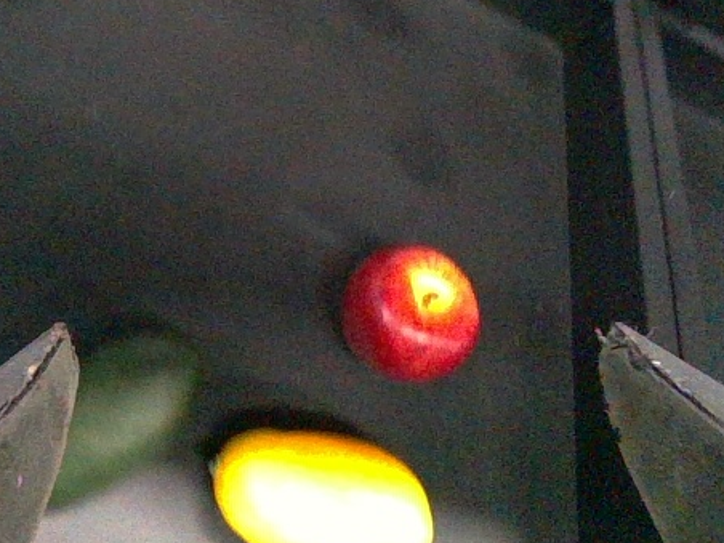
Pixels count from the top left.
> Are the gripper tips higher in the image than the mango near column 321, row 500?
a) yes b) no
a
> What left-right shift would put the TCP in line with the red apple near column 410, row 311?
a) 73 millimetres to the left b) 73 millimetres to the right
b
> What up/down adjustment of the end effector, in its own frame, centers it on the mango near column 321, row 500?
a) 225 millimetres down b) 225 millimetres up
a
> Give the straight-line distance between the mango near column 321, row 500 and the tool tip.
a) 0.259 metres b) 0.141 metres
a
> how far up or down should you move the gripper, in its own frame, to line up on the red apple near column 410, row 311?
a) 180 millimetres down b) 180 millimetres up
a
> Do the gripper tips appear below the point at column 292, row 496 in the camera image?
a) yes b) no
b
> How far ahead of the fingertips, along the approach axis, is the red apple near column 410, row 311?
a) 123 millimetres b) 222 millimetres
b
